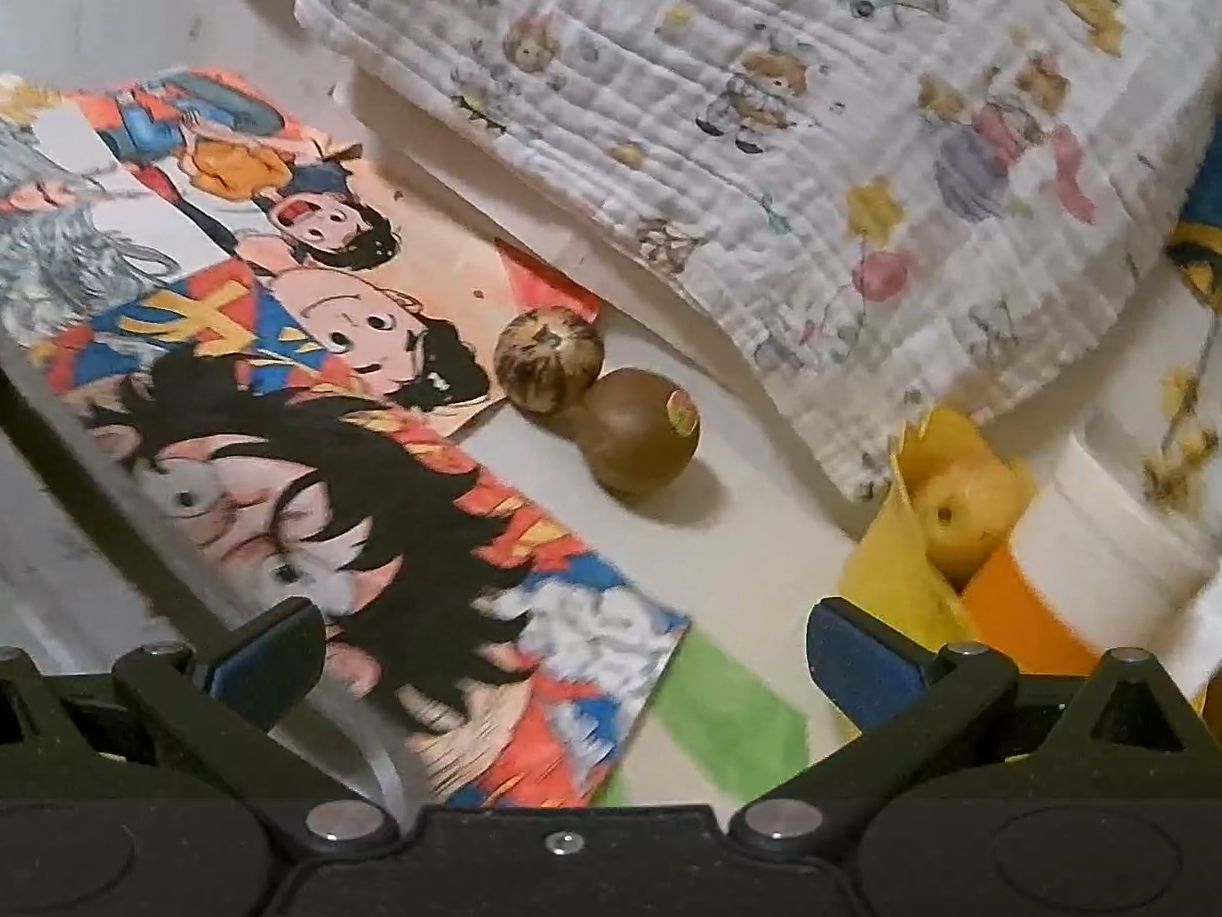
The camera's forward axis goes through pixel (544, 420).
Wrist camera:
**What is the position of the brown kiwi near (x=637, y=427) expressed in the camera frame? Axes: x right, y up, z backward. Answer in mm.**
(30, -1, -322)

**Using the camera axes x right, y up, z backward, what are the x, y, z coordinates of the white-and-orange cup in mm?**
(181, -51, -207)

